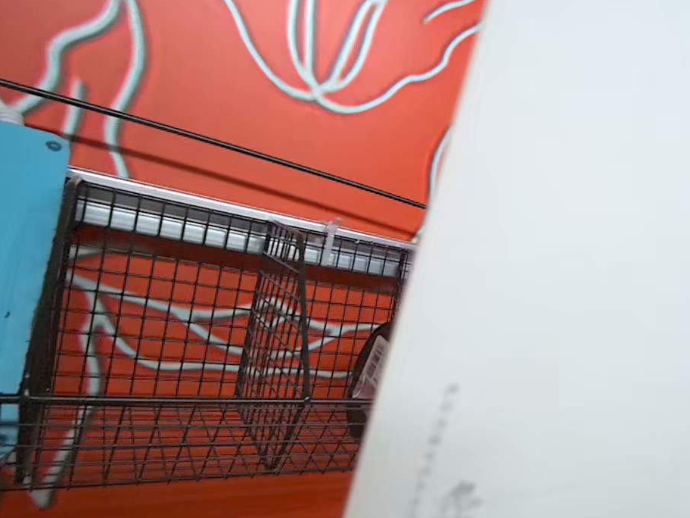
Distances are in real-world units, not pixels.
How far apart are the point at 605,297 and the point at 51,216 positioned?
30.5cm

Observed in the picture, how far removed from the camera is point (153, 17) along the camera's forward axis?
1.274 feet

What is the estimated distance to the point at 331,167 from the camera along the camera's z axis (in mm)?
438

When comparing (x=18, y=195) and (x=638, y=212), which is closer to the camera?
(x=638, y=212)

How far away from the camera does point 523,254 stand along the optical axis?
63 mm

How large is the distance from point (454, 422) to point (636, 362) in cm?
3.4

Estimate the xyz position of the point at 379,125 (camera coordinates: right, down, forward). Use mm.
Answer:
(33, -107, 446)

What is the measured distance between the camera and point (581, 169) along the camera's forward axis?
0.06 metres

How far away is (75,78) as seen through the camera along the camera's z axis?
381 mm

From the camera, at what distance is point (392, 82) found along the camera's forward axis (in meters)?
0.45

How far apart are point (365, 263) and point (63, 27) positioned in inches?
9.21

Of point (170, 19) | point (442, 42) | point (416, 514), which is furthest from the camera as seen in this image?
point (442, 42)

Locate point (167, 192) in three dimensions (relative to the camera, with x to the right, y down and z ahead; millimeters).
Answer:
(-106, -40, 377)

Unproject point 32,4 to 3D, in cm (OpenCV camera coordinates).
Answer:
(-17.5, -14.1, 37.0)

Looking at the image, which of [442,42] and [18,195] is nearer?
[18,195]

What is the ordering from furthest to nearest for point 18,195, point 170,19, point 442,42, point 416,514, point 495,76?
point 442,42, point 170,19, point 18,195, point 416,514, point 495,76

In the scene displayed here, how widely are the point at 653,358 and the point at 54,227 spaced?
0.30 m

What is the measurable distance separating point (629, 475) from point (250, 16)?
39.6 centimetres

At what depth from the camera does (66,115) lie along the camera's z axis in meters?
0.38

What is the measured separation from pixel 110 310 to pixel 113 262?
0.105 feet

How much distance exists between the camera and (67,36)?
377mm

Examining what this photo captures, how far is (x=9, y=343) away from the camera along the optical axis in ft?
0.93

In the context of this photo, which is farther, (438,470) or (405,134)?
(405,134)
